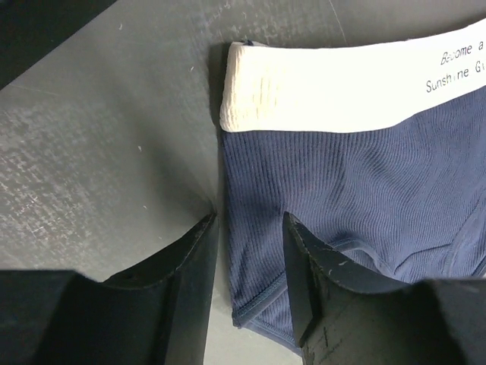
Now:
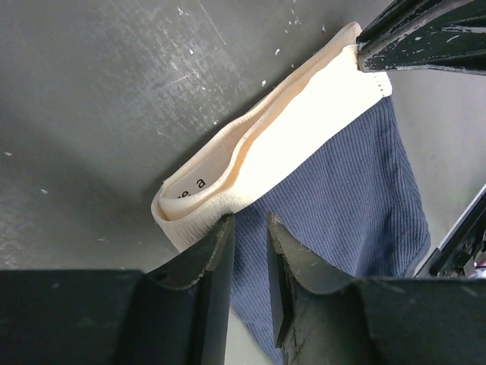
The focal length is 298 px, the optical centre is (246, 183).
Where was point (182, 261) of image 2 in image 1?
on the gripper
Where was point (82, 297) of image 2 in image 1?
on the gripper
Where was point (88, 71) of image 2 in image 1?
out of view
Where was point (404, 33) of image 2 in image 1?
out of view
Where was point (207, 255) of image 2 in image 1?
on the gripper
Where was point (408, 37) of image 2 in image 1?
out of view
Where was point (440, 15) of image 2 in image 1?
out of view
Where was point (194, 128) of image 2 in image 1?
out of view
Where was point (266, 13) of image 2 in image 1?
out of view
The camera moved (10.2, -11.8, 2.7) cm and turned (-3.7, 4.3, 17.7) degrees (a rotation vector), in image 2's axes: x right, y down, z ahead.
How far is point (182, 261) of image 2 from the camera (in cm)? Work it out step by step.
Same point in image 1: it moves with the camera, so can't triangulate
Depth by eye ≈ 8.7 cm
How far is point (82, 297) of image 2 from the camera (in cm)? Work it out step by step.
Same point in image 1: it moves with the camera, so can't triangulate
Depth by eye ≈ 3.3 cm
